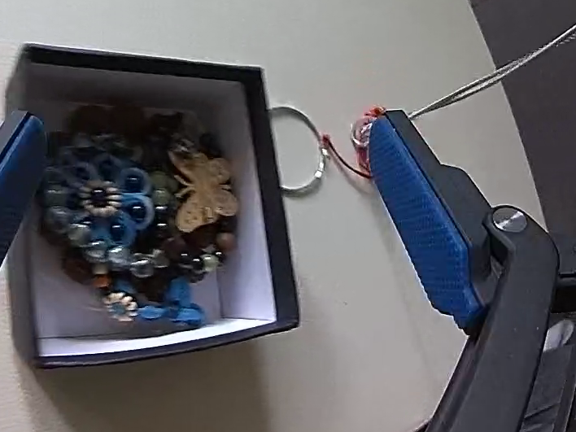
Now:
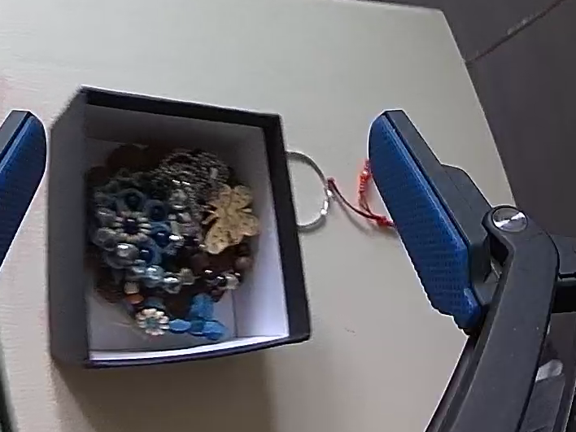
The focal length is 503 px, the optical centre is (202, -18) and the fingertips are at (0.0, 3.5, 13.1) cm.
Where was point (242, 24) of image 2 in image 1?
out of view
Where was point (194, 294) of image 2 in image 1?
[168, 278]
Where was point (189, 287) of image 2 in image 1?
[163, 270]
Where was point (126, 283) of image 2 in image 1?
[93, 264]
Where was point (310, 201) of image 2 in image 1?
[302, 163]
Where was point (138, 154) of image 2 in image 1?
[102, 116]
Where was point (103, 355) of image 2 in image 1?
[67, 348]
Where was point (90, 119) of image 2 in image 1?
[40, 78]
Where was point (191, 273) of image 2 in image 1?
[164, 255]
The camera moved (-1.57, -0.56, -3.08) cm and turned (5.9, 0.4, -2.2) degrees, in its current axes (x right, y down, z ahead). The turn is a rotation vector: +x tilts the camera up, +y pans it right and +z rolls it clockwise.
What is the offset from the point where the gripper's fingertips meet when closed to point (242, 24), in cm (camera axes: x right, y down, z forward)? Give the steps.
Match in image 1: out of view, so can't triangulate
Depth by eye ≈ 34.3 cm
Right of the camera = (x − centre x) × depth / focal length = (242 − 202) × 34.3 / 503 = 2.7 cm
Down from the camera = (y − centre y) × depth / focal length = (24 − (-18)) × 34.3 / 503 = 2.9 cm
From the fingertips = (right, down, depth) − fingertips = (2.7, 2.9, 34.3) − (0.0, 3.5, 13.1) = (2.7, -0.6, 21.2) cm
Between the fingers? no
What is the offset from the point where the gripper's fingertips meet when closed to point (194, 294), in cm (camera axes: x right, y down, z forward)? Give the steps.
Match in image 1: (168, 278)
Lens distortion: too large to triangulate
Depth by eye ≈ 19.5 cm
Right of the camera ≈ -0.4 cm
Down from the camera ≈ 14.1 cm
From the fingertips = (right, down, depth) − fingertips = (-0.4, 14.1, 19.5) − (0.0, 3.5, 13.1) = (-0.4, 10.6, 6.4) cm
Between the fingers? no
